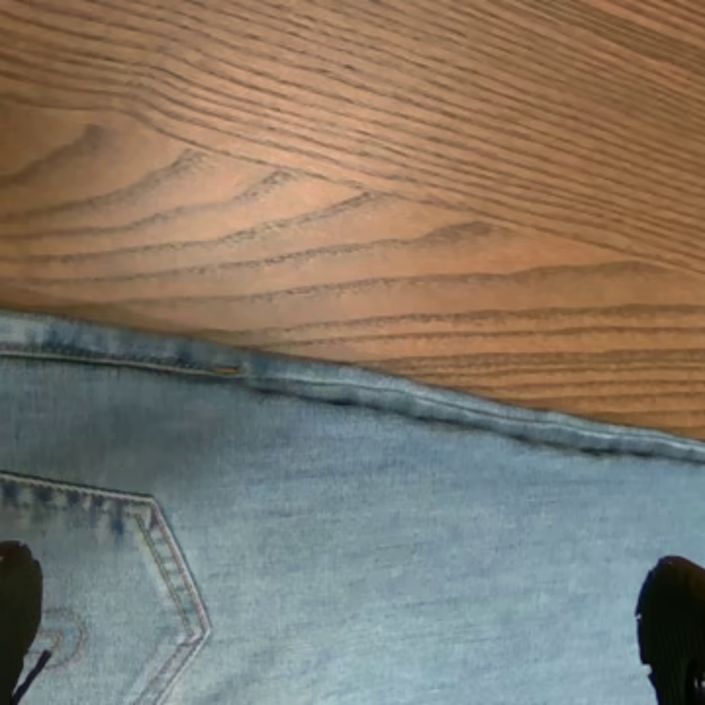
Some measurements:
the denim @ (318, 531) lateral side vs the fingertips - Left.
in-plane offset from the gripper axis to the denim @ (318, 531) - Left 10 mm, down 104 mm.
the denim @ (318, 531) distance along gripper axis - 127 mm.
